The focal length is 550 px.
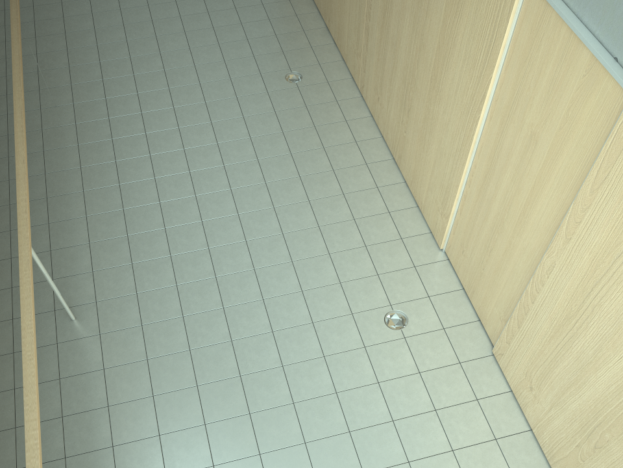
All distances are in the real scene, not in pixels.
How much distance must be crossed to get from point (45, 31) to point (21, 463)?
17.2ft

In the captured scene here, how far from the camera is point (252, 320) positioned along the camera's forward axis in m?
4.30

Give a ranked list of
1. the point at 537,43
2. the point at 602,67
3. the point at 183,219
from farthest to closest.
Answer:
the point at 183,219, the point at 537,43, the point at 602,67

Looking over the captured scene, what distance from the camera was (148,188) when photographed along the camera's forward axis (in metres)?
5.33

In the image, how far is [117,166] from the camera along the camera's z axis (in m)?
5.53

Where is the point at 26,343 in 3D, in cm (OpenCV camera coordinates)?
(-165, 61, 314)

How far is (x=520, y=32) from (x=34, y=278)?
152 inches

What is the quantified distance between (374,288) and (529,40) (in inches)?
76.2

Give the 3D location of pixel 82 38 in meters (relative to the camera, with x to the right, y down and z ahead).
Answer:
(-2.54, -2.07, 6.98)

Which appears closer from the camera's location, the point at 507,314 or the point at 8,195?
the point at 507,314

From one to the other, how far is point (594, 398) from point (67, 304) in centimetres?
382

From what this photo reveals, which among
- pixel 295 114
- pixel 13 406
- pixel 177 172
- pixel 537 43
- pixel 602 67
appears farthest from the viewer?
pixel 295 114

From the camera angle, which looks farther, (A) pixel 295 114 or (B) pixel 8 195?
(A) pixel 295 114

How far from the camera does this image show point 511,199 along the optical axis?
373cm

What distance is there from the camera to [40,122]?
19.6ft

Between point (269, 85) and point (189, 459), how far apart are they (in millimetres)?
4162

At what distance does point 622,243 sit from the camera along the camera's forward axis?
274 centimetres

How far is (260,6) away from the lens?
24.4 ft

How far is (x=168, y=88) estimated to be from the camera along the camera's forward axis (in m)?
6.36

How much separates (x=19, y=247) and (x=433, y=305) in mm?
2985

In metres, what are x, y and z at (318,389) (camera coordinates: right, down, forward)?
(0.05, 1.10, 3.88)

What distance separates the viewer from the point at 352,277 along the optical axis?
4620mm

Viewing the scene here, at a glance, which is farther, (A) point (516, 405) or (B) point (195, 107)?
(B) point (195, 107)
